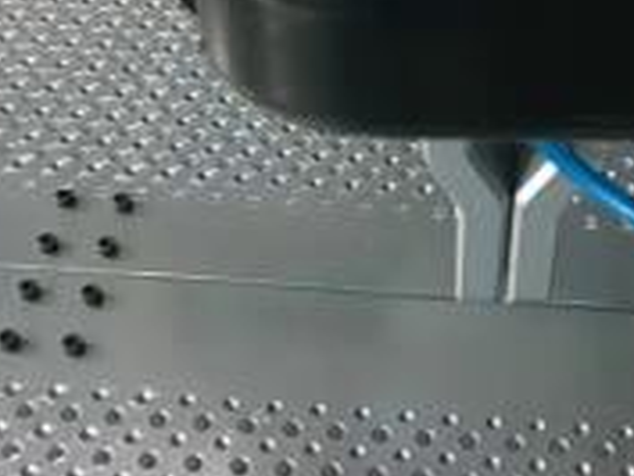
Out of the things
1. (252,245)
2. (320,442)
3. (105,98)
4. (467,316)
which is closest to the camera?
(320,442)

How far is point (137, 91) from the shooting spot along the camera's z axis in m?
0.64

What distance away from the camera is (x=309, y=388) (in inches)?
19.99

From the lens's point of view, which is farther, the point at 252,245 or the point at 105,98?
the point at 105,98

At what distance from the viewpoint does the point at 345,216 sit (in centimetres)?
57.4

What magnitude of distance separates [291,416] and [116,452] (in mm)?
78

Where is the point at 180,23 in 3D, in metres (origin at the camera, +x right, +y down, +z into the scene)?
(-0.083, -0.133, 0.680)

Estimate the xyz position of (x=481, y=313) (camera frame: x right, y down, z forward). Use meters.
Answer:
(0.080, 0.037, 0.528)

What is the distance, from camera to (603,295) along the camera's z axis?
0.53 m

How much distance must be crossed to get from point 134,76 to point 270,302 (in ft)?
0.61

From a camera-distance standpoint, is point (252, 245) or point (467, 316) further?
point (252, 245)

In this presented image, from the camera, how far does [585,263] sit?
54.6 cm

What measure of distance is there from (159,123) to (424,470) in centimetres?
26.1

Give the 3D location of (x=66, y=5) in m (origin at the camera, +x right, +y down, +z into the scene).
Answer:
(-0.155, -0.145, 0.695)

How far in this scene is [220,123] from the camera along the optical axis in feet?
2.04

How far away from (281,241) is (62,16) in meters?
0.23

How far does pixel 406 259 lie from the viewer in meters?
0.55

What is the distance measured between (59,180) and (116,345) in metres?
0.12

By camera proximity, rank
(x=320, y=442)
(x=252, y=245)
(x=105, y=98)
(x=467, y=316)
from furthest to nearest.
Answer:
(x=105, y=98), (x=252, y=245), (x=467, y=316), (x=320, y=442)

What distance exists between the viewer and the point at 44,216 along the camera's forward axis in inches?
23.01

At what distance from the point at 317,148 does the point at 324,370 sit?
14.5cm

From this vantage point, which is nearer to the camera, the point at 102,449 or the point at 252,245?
the point at 102,449

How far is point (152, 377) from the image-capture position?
1.696ft
